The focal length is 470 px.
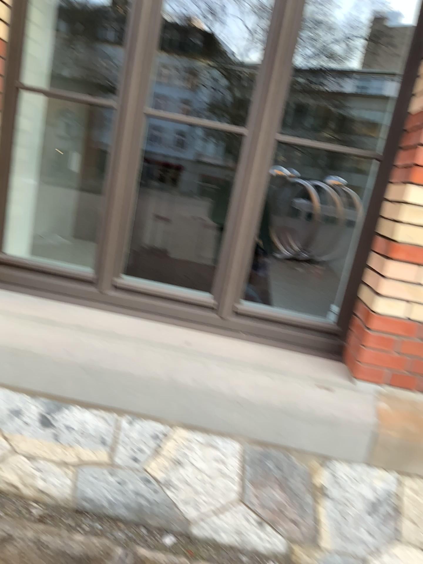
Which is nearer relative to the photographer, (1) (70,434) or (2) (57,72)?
(1) (70,434)

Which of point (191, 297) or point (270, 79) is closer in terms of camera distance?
point (270, 79)

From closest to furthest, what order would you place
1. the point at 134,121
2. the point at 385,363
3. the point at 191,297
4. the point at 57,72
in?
1. the point at 385,363
2. the point at 134,121
3. the point at 191,297
4. the point at 57,72

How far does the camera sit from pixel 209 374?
6.21 feet

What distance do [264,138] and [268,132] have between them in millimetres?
35

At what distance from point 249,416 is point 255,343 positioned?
332 mm

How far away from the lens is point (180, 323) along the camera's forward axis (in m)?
2.10

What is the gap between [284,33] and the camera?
6.17 feet

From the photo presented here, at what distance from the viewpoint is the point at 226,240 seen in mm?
2076

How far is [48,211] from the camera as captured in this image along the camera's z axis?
178 inches

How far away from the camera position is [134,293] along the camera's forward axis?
2180 millimetres

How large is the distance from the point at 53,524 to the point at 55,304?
906 mm

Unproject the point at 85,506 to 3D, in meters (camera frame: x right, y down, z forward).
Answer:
(-0.54, 1.00, 2.02)

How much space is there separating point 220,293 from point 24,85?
127 centimetres

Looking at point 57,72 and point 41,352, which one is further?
point 57,72

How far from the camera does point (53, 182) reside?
448cm

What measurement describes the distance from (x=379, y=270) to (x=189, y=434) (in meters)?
1.01

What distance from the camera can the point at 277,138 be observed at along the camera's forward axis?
2064 mm

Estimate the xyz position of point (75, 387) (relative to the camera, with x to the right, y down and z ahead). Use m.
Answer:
(-0.55, 0.46, 1.91)

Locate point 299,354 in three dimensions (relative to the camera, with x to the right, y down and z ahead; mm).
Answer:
(389, 345, 2045)

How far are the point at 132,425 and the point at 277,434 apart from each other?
1.95ft

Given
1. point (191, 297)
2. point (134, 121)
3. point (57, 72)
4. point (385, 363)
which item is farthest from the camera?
point (57, 72)

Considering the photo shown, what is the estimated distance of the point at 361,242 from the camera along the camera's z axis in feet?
6.66
